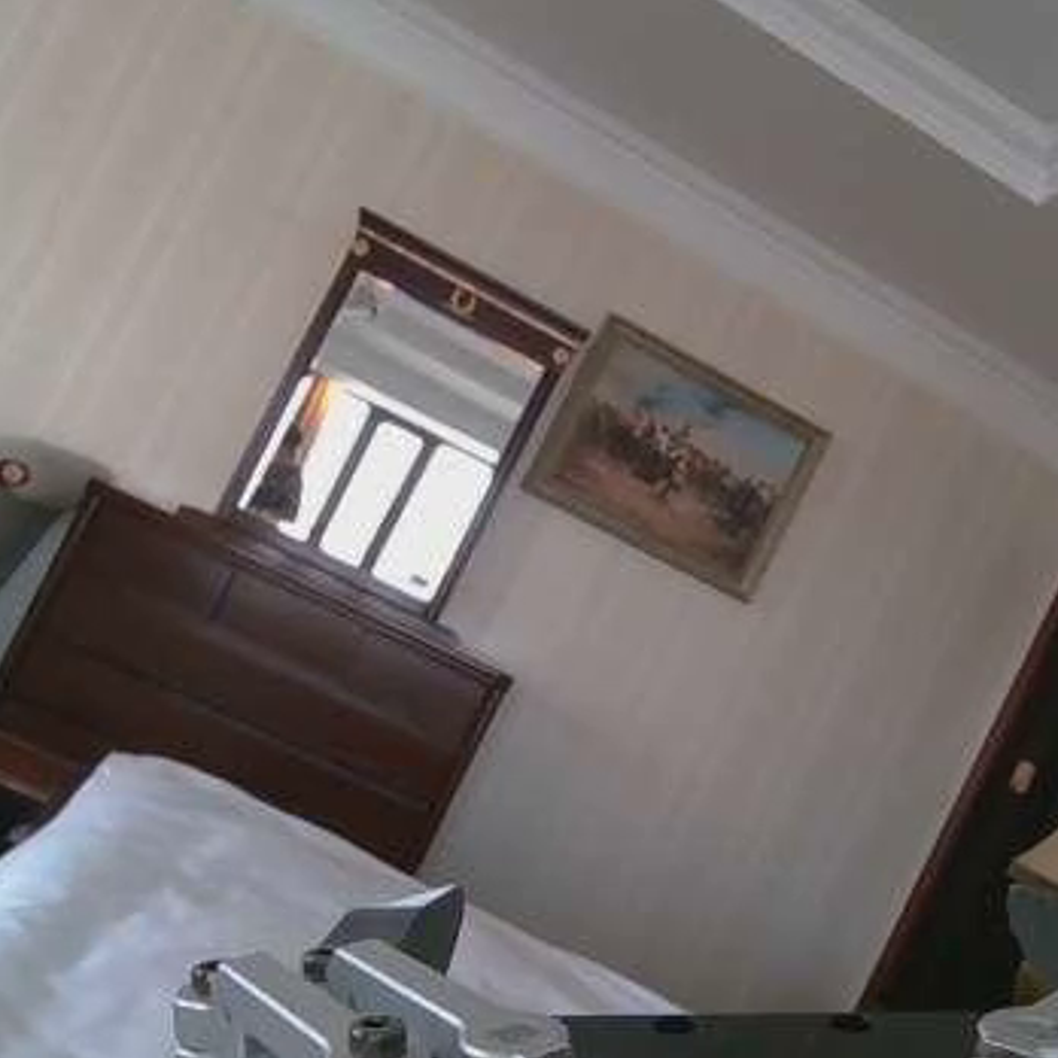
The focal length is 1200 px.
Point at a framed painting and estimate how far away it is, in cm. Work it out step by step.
Position in the image: (679, 460)
Endpoints: (562, 398), (788, 517)
Size in the image = √((788 - 562)² + (517 - 398)²) = 255 px
Real size ≈ 80.6 cm
Depth = focal length × real size / size in the image = 1200 × 80.6 / 255 = 379.3 cm
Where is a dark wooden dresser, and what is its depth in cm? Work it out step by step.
Position in the image: (177, 636)
Endpoints: (42, 589), (451, 790)
Size in the image = √((451 - 42)² + (790 - 589)²) = 456 px
Real size ≈ 113.6 cm
Depth = focal length × real size / size in the image = 1200 × 113.6 / 456 = 298.9 cm
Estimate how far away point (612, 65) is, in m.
3.249
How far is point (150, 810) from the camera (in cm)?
143.5
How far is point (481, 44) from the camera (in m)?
3.467
